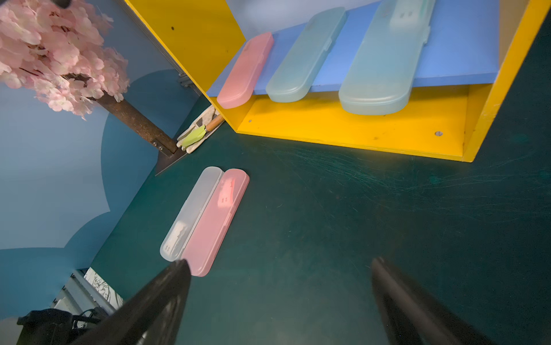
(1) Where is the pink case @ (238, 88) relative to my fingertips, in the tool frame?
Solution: Left: 3.0 inches, then up: 1.6 inches, then forward: 13.1 inches.
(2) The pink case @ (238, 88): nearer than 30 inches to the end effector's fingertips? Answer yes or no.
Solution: Yes.
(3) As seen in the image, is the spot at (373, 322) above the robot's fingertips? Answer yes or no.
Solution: No.
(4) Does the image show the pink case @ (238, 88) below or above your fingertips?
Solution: Above.
